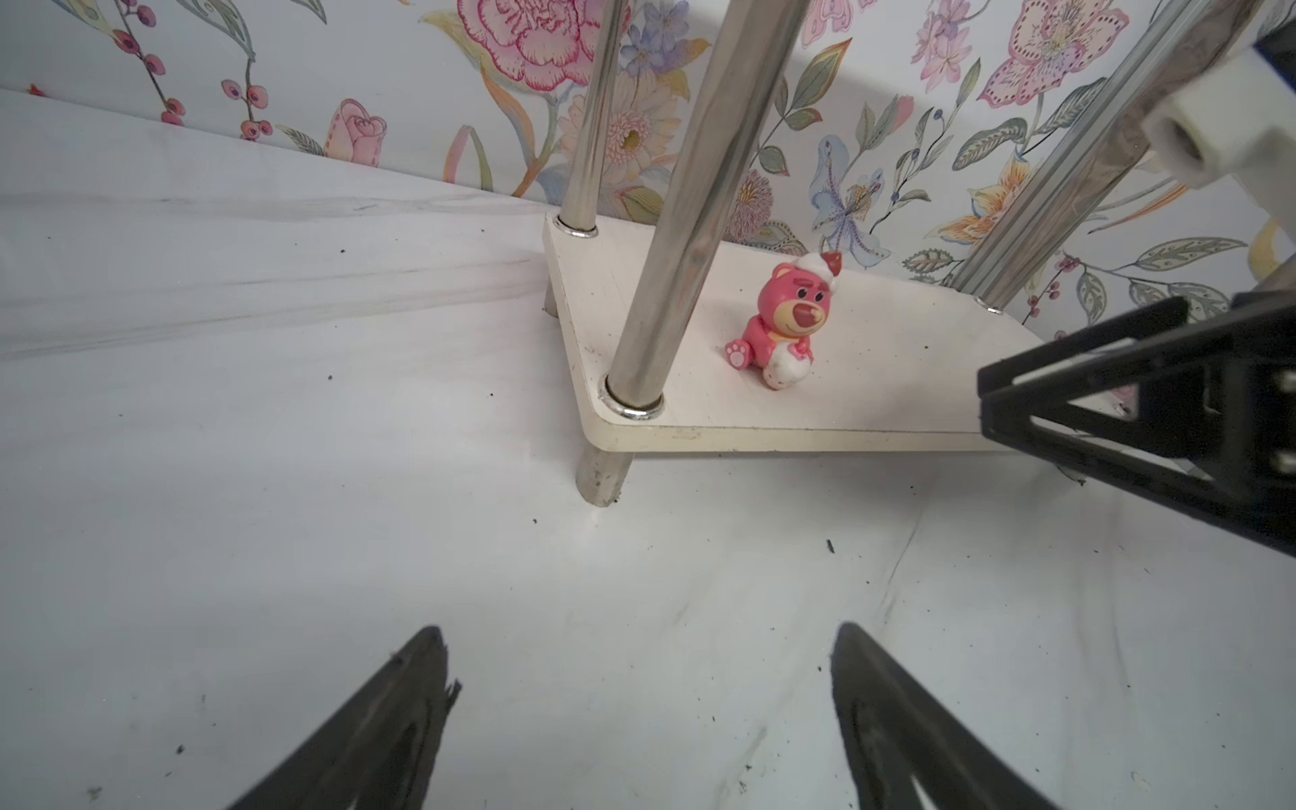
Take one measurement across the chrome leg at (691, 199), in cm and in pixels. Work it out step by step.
True size ≈ 2.1 cm
Endpoints: (668, 191), (729, 213)
Apparent size = sqrt((729 - 668)^2 + (213 - 191)^2) = 65 px
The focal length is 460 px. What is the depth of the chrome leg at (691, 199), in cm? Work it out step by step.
Distance = focal length * true size / apparent size = 460 * 2.1 / 65 = 14.9 cm
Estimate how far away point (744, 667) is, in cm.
20.2
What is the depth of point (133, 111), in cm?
39.7
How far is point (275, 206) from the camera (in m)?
0.338
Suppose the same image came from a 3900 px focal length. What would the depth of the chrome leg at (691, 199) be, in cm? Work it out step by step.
Distance = focal length * true size / apparent size = 3900 * 2.1 / 65 = 126.0 cm
